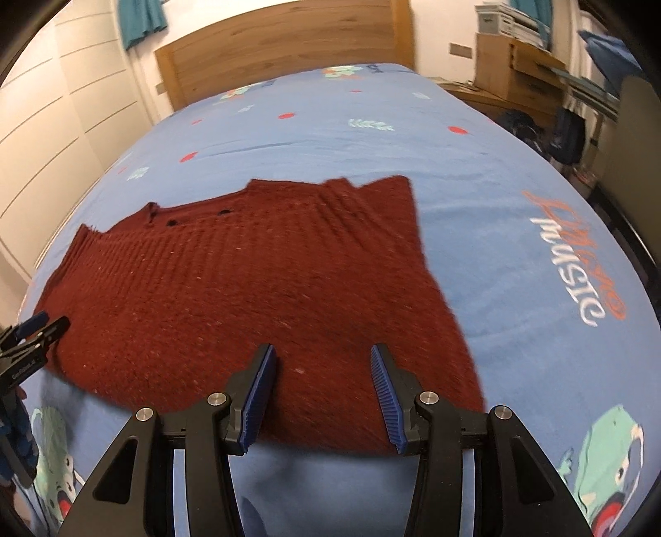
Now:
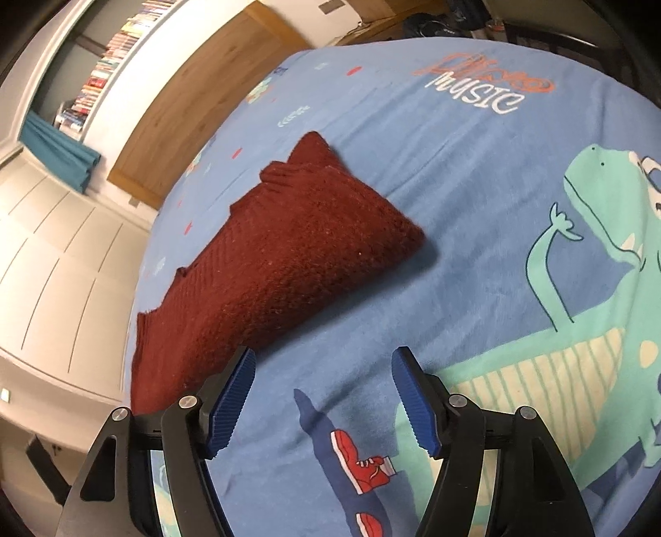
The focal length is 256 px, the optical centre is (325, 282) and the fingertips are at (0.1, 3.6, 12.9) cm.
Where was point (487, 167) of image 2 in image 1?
[550, 380]
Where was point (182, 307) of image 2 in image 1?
[129, 275]
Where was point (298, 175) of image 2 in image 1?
[374, 232]
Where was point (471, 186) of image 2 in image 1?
[531, 393]
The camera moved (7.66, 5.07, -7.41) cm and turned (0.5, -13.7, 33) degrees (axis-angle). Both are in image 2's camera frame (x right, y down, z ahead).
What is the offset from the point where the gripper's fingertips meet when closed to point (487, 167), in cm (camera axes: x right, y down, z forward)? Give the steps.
In image 1: (550, 380)
Lens distortion: too large to triangulate
Depth ≈ 15.1 cm
Right of the camera ≈ 12.2 cm
Down from the camera ≈ -8.8 cm
From the fingertips = (right, down, depth) − fingertips = (12.2, -8.8, 15.1) − (0.1, 3.6, 12.9) = (12.1, -12.4, 2.2) cm
Would closing now pinch that exact spot? no
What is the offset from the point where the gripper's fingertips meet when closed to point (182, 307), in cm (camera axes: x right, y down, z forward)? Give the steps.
In image 1: (129, 275)
Lens distortion: too large to triangulate
Depth ≈ 30.3 cm
Right of the camera ≈ -19.2 cm
Down from the camera ≈ 3.4 cm
From the fingertips = (right, down, depth) − fingertips = (-19.2, 3.4, 30.3) − (0.1, 3.6, 12.9) = (-19.3, -0.2, 17.4) cm
Would closing now pinch that exact spot? no
